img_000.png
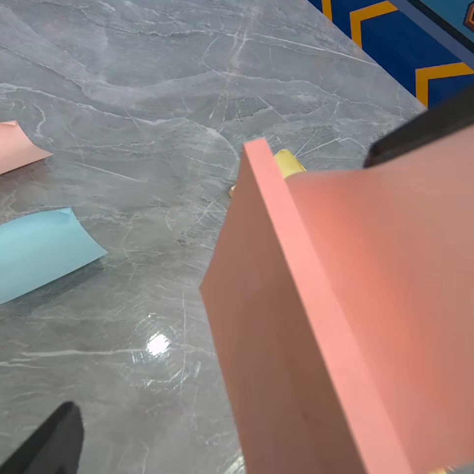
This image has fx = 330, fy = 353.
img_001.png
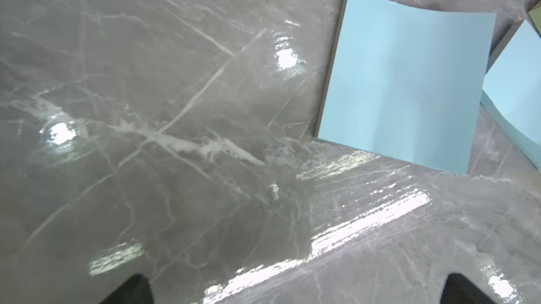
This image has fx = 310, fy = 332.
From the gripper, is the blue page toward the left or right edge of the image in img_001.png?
Right.
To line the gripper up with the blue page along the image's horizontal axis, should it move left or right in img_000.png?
Left.
